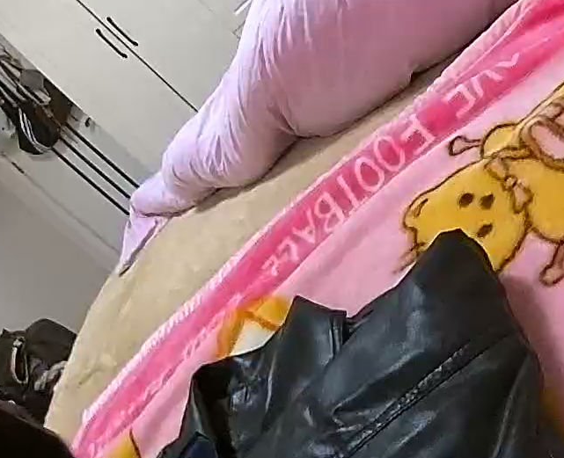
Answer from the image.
Operator: how far away is point <248, 330> from the camera in this shot
A. 1.17 meters B. 0.55 meters
Robot: B
Operator: Determine the additional camera distance of point <36, 112> over point <170, 12>.
A. 1.27 meters B. 2.52 meters C. 0.63 meters
Robot: C
Operator: is point <136, 114> closer than 4 meters to the camera
A. Yes B. No
Robot: A
